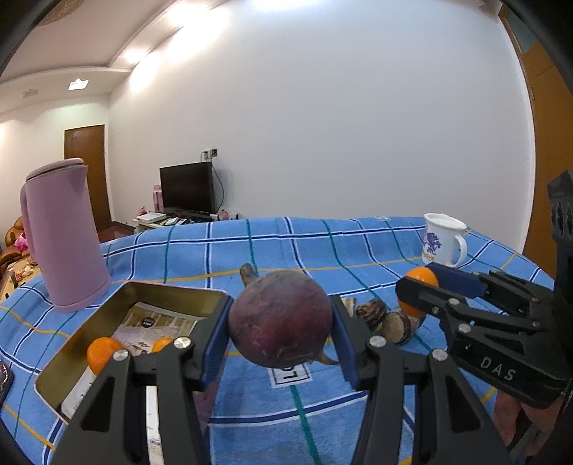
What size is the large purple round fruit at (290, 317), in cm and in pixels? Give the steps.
True span ≈ 4.7 cm
Opposite edges: (228, 324), (332, 314)
Span in the image = √((332 - 228)² + (324 - 314)²) = 104 px
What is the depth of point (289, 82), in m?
1.23
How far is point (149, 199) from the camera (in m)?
2.42
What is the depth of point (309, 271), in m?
0.35
